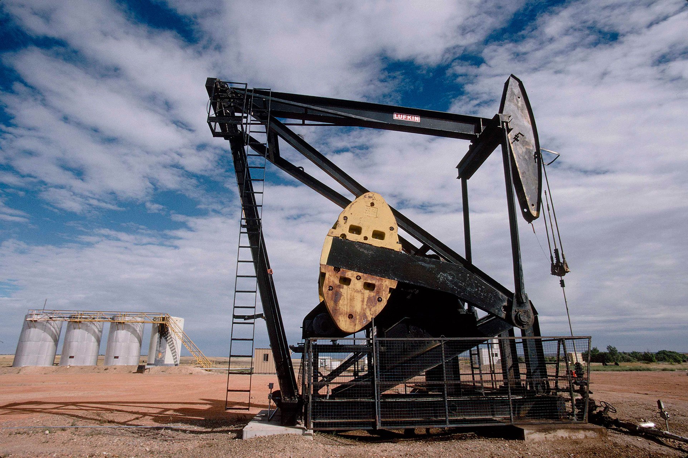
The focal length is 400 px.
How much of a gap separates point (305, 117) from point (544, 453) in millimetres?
6673

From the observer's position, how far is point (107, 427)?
7.44 m

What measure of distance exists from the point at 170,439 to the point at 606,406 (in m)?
7.82

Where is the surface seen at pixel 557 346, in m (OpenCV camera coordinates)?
(3.39, 1.87, 6.36)

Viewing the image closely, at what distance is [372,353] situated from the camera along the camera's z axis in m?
6.07

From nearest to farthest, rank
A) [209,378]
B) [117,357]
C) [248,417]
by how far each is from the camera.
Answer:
[248,417], [209,378], [117,357]

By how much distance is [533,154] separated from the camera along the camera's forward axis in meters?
7.71

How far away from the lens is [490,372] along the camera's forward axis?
22.0 feet

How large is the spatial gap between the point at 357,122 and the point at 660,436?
721cm

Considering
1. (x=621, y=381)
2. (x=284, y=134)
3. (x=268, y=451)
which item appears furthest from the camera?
(x=621, y=381)

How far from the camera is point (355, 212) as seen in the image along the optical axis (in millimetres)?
6449

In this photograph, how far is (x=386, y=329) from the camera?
6.85 meters

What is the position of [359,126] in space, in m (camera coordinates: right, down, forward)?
(0.31, -2.03, 7.91)

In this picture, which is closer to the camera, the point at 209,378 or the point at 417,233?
the point at 417,233

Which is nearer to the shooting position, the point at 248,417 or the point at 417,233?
the point at 417,233

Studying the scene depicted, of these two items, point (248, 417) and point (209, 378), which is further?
point (209, 378)

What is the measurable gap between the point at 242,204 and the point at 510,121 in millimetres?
5214

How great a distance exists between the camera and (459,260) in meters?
7.46

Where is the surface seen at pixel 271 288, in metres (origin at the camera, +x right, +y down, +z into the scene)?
(-1.29, 1.07, 7.18)

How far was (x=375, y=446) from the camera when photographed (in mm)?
5711

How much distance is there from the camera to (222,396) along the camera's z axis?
14.3 meters

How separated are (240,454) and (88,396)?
11197 mm

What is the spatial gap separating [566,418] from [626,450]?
0.84 metres
